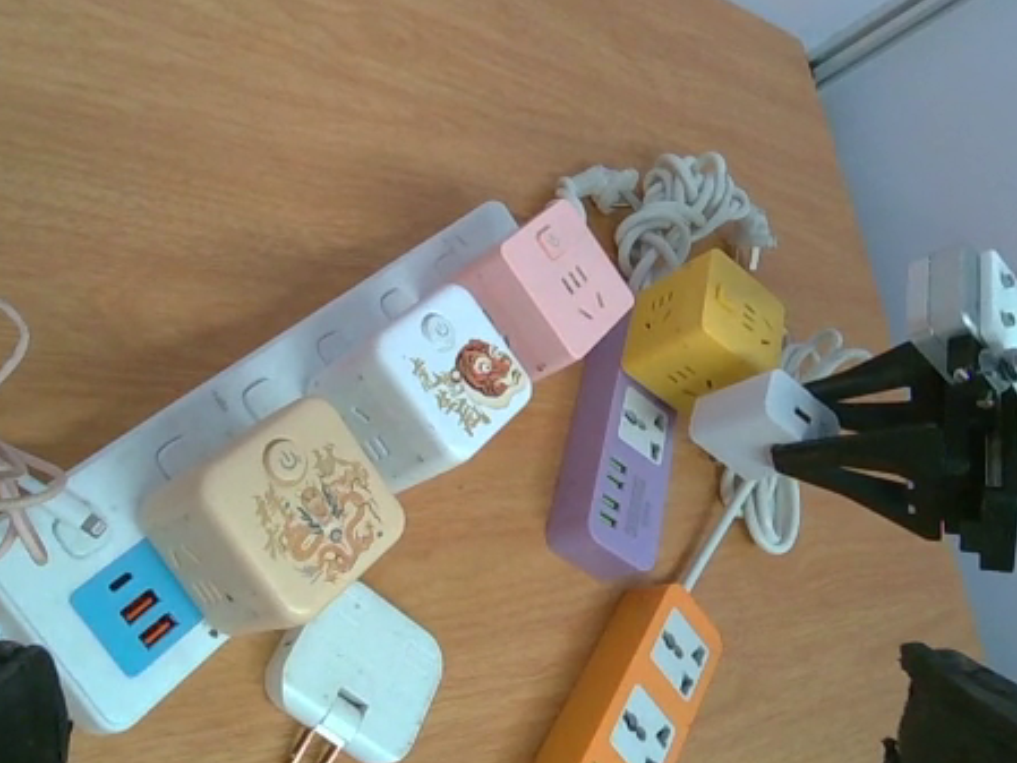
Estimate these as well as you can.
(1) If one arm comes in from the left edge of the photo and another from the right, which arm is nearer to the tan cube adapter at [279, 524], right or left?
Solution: Left.
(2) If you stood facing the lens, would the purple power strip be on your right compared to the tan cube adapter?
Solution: No.
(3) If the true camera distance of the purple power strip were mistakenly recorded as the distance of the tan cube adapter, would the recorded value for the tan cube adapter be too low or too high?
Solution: Too high.
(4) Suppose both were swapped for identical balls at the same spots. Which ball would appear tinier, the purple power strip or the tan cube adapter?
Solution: The purple power strip.
